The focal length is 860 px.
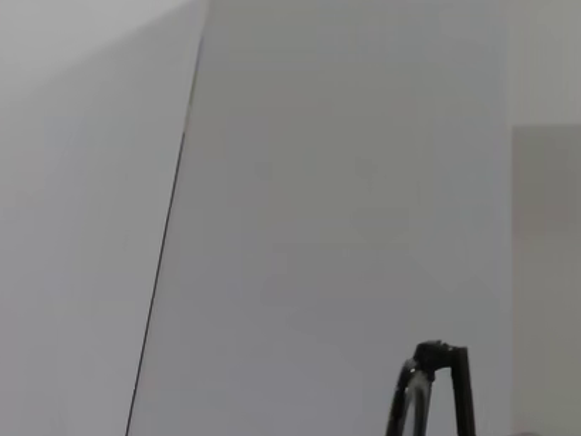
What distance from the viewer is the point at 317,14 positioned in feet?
3.560

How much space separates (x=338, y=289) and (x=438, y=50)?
0.328 meters

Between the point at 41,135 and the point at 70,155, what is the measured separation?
4.7cm

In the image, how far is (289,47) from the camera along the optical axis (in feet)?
3.509

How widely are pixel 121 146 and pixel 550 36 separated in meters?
1.490

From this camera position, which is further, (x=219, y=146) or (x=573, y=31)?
(x=573, y=31)

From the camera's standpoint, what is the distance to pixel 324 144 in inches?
39.58

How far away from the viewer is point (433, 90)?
3.340 feet

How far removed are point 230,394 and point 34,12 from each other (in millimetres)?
418

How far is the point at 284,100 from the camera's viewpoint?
1038 mm

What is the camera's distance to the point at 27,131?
2.391 feet

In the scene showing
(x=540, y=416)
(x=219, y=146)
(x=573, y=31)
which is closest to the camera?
(x=219, y=146)

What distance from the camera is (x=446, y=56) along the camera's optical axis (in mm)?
1035

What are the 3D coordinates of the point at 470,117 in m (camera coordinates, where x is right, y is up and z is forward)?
(0.209, 0.117, 0.997)

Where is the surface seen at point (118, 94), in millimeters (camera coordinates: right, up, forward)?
(-174, 126, 880)

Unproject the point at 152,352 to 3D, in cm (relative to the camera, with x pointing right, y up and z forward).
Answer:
(-14.5, -14.2, 92.2)

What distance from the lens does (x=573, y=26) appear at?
2.083 metres

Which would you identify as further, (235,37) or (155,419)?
(235,37)

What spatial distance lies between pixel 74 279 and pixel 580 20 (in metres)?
1.662

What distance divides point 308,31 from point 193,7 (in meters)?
0.146

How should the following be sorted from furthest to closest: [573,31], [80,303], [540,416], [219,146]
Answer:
[573,31] > [540,416] > [219,146] > [80,303]

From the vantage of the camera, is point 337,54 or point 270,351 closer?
point 270,351

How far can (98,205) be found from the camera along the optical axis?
0.839 meters
